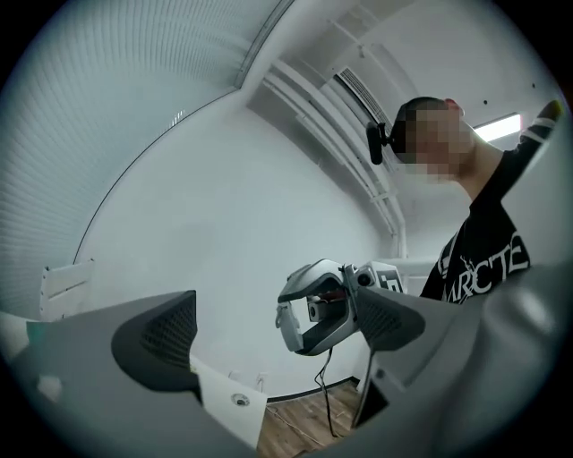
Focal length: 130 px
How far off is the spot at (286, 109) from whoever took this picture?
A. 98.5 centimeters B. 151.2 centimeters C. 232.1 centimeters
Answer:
B
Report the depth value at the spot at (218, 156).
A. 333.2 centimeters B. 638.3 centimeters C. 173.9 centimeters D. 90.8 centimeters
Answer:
D
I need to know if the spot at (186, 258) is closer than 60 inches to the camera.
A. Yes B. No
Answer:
A
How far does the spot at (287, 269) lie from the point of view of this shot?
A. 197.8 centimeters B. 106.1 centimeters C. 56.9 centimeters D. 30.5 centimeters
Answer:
B
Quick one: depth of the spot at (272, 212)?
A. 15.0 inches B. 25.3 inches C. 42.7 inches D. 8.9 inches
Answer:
C
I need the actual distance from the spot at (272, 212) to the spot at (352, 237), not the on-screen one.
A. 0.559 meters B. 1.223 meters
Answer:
B
